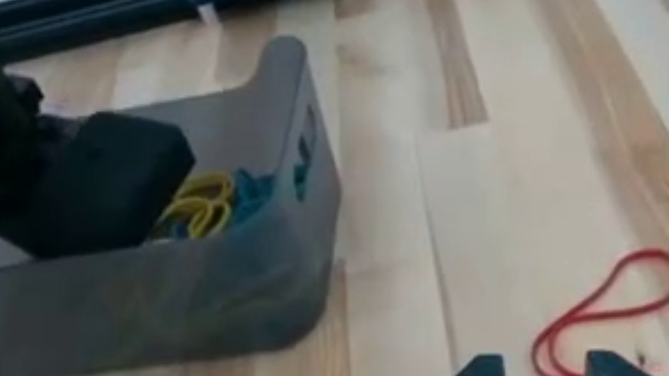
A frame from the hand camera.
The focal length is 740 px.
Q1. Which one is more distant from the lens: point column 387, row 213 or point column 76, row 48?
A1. point column 76, row 48

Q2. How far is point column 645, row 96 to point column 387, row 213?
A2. around 15.9cm

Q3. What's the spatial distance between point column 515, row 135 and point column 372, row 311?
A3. around 13.5cm

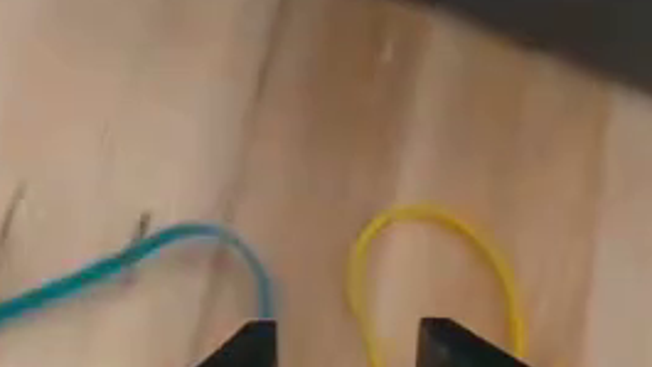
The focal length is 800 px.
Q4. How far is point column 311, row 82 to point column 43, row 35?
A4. around 6.0cm

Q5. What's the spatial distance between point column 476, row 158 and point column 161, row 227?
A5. around 6.9cm

